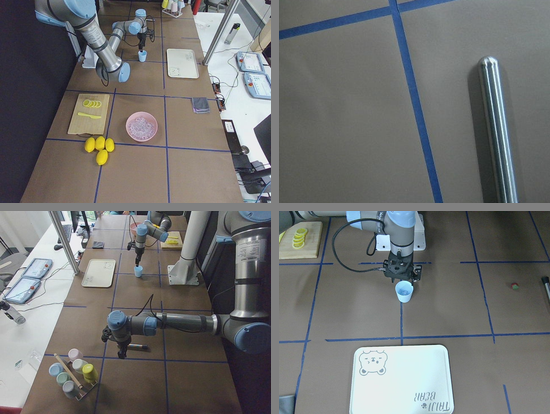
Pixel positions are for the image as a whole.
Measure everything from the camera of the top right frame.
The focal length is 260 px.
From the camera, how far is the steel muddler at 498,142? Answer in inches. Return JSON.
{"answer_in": 12.0}
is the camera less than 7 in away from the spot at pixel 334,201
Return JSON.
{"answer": false}
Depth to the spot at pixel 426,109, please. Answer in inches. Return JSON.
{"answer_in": 12.4}
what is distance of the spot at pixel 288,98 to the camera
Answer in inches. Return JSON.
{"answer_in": 12.3}
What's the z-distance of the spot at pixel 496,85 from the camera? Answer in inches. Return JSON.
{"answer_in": 11.7}
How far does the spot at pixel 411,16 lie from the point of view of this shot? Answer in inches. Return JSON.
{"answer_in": 11.9}
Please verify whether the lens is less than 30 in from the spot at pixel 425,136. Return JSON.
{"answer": true}
